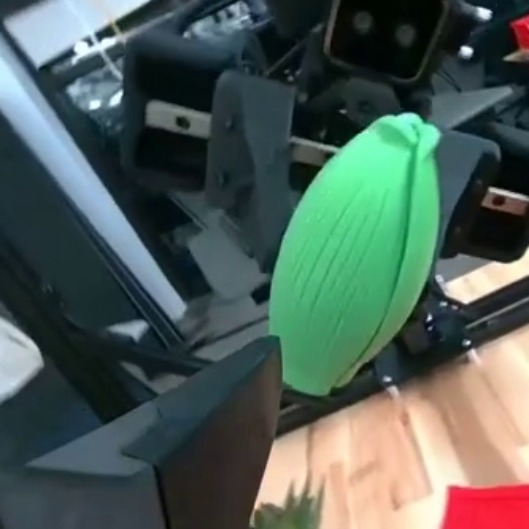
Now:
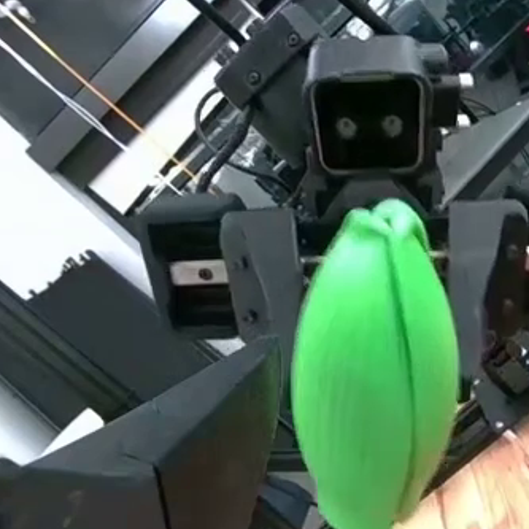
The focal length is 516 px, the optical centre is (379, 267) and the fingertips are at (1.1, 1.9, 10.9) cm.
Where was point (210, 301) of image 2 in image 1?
[178, 151]
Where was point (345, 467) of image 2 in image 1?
[319, 323]
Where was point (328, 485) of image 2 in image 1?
[292, 336]
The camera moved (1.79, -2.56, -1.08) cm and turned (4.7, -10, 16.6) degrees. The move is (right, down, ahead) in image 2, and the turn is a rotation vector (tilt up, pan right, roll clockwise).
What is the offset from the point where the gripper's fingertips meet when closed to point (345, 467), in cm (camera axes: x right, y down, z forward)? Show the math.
Match in image 1: (319, 323)
Lens distortion: small
Corrected for the turn = (319, 323) rotated by (-4.7, 10, -16.6) degrees = (433, 368)
Parallax in y = 368 - 467 = -99 px
Pixels from centre = 368 - 267 = 101 px
Depth = (focal length * move down - pixels from centre * move ahead) / parallax = (516 * (-2.56) - 101 * (-1.08)) / (-99) = (-1320.96 - (-109.08)) / (-99) = -1211.88 / (-99) = 12.2 cm
Right of the camera = (x - centre x) * depth / focal length = (345 - 379) * 12.2 / 516 = -0.8 cm
Down from the camera = (y - centre y) * depth / focal length = (467 - 267) * 12.2 / 516 = 4.7 cm
From the fingertips = (right, down, depth) - fingertips = (-0.8, 4.7, 12.2) - (1.1, 1.9, 10.9) = (-1.9, 2.8, 1.3) cm
Would the fingertips close on that exact spot? no
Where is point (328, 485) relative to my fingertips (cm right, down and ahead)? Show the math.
Match in image 1: (292, 336)
Lens distortion: small
Corrected for the turn = (292, 336) rotated by (-4.7, 10, -16.6) degrees = (411, 387)
Parallax in y = 387 - 485 = -98 px
Pixels from centre = 387 - 267 = 120 px
Depth = (focal length * move down - pixels from centre * move ahead) / parallax = (516 * (-2.56) - 120 * (-1.08)) / (-98) = (-1320.96 - (-129.6)) / (-98) = -1191.36 / (-98) = 12.2 cm
Right of the camera = (x - centre x) * depth / focal length = (328 - 379) * 12.2 / 516 = -1.2 cm
Down from the camera = (y - centre y) * depth / focal length = (485 - 267) * 12.2 / 516 = 5.2 cm
From the fingertips = (right, down, depth) - fingertips = (-1.2, 5.2, 12.2) - (1.1, 1.9, 10.9) = (-2.3, 3.3, 1.3) cm
Would the fingertips close on that exact spot? no
